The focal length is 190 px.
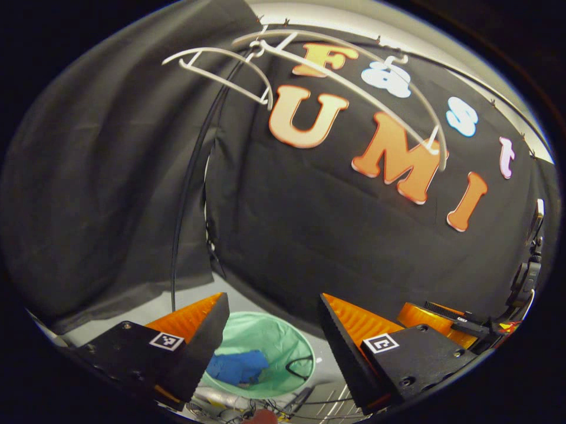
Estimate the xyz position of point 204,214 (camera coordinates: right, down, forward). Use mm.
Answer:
(-418, 11, 942)

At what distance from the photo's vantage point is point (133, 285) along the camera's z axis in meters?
0.640

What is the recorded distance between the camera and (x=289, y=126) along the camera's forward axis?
716 millimetres

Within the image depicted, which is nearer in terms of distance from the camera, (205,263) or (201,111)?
(201,111)

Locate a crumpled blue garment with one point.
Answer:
(237,366)

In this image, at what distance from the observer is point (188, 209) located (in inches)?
33.56

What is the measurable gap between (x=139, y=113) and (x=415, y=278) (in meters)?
1.374

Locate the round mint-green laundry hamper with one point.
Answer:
(277, 337)

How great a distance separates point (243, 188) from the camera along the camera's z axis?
2.906 ft

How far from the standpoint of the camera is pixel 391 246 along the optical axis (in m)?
0.702

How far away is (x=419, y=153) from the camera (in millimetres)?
552

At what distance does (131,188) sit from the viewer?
1.778 feet

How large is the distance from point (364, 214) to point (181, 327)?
2.446 ft

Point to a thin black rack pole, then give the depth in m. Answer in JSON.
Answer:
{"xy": [184, 194], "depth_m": 0.413}

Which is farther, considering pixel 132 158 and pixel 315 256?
pixel 315 256

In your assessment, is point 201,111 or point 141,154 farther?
point 201,111

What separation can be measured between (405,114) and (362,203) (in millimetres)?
463

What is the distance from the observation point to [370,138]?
61.6 cm

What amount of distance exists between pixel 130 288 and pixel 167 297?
0.708 ft

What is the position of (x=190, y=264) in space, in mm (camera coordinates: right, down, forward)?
(-503, 327, 906)
